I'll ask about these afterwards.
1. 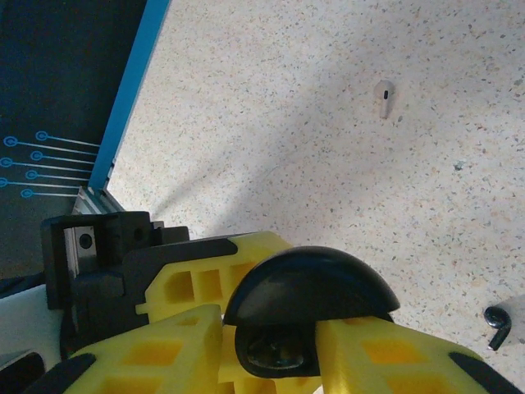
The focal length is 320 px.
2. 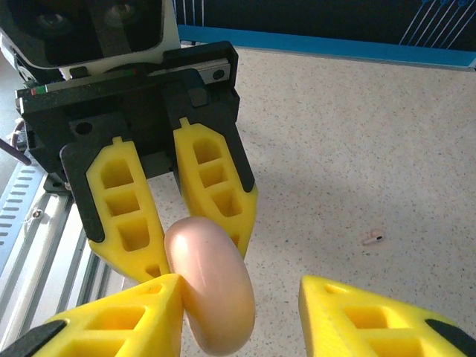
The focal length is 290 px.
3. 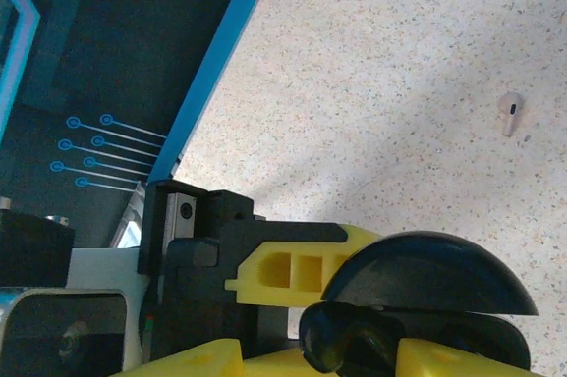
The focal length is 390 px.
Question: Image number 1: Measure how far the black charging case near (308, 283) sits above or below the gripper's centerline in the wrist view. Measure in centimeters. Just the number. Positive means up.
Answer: +1.9

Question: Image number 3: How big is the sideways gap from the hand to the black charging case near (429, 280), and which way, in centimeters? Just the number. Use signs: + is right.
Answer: +2.4

